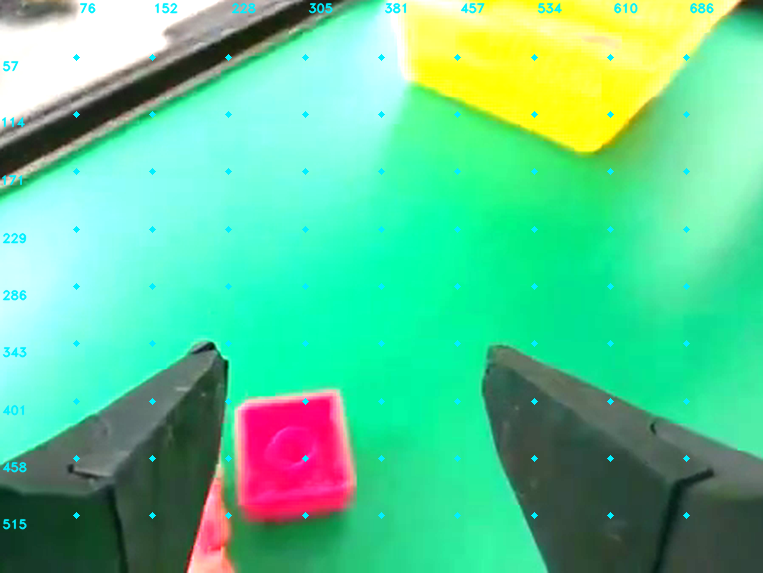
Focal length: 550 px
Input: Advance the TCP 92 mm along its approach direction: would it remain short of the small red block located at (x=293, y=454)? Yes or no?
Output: No.
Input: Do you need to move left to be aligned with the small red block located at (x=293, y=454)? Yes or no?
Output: Yes.
